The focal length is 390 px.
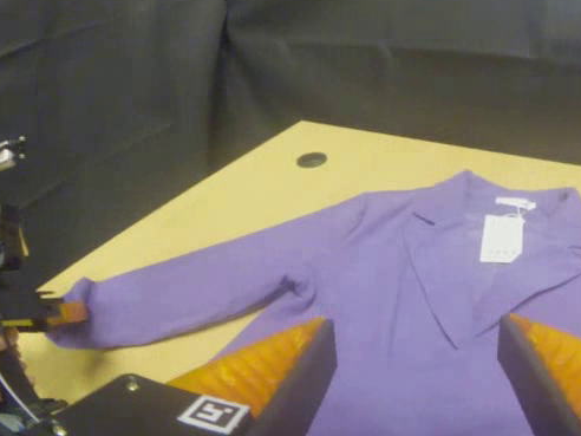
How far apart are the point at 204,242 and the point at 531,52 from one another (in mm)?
560

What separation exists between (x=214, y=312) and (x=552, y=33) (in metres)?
0.60

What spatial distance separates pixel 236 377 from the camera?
11.4 centimetres

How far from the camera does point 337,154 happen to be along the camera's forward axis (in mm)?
632

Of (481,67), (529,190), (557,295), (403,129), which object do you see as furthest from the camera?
(403,129)

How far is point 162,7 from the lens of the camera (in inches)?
30.68

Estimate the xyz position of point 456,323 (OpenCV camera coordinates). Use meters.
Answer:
(0.134, 0.108, 0.294)

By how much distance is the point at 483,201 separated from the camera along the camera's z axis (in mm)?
427

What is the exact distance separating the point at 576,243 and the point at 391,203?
9.19 inches

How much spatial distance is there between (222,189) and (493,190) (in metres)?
0.40

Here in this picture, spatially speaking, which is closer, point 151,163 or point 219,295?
point 219,295

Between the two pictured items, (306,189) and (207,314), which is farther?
(306,189)

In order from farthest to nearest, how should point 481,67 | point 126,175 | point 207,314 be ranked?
point 126,175 → point 481,67 → point 207,314

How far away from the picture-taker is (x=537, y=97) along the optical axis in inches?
18.04

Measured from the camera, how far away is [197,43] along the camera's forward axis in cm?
90.8

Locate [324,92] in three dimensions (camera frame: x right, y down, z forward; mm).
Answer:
(65, -309, 790)

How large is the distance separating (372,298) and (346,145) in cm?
38.7

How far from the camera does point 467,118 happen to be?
1.884 ft

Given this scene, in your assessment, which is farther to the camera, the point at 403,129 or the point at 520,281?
the point at 403,129

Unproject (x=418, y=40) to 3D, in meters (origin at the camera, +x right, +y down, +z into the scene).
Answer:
(0.208, -0.348, 0.561)

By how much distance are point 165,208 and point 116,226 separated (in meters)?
0.53

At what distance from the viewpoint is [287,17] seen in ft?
2.47

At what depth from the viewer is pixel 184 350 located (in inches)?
13.28
